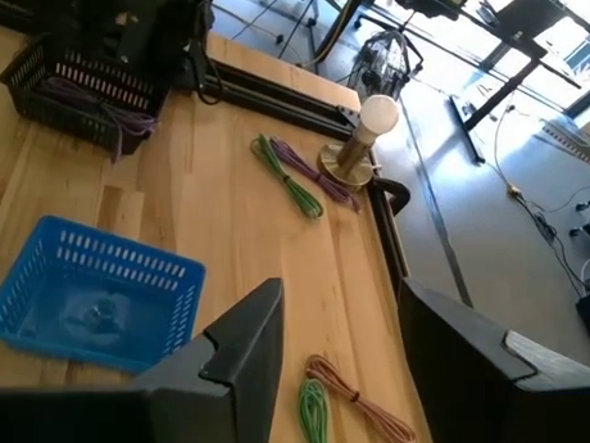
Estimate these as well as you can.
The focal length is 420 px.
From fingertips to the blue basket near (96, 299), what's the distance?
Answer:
roughly 37.1 cm
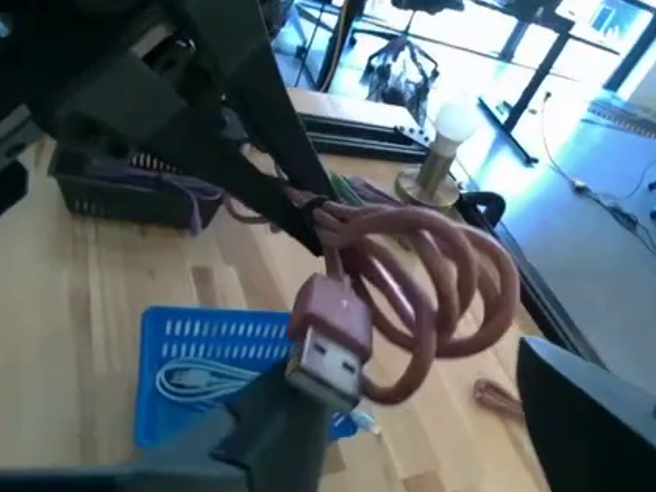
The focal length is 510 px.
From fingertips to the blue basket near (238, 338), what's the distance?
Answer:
roughly 34.9 cm
